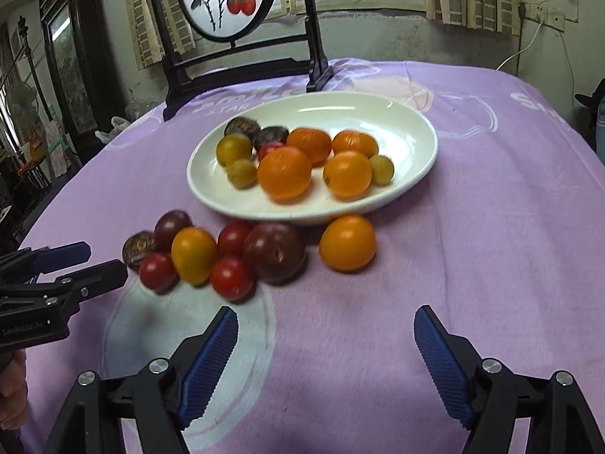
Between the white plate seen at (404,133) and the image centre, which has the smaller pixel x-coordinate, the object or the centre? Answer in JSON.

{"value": "the centre"}

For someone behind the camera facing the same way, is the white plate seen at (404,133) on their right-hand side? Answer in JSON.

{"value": "yes"}

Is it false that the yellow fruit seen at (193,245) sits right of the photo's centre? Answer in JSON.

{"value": "yes"}

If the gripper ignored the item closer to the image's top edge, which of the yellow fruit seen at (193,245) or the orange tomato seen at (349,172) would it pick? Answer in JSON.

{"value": "the yellow fruit"}

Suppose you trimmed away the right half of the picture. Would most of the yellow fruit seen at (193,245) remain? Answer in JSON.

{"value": "yes"}

